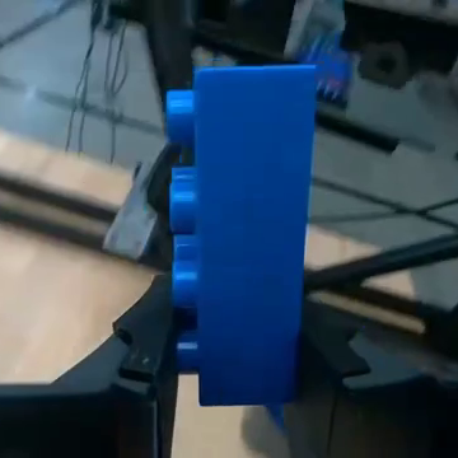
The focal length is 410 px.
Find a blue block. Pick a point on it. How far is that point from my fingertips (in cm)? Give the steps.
Where the fingertips would meet: at (223, 304), depth: about 11.0 cm
Blue block: at (251, 110), depth: about 7.2 cm
Forward = object depth - fingertip depth = 7.2 - 11.0 = -3.8 cm
Right of the fingertips: about 0.1 cm
Down from the fingertips: about -4.0 cm
Straight-line distance = sqrt(forward^2 + right^2 + down^2) = sqrt((-3.8)^2 + 0.1^2 + (-4.0)^2) = 5.5 cm
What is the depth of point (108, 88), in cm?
256.5
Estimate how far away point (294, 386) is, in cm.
8.1
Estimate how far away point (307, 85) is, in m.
0.069
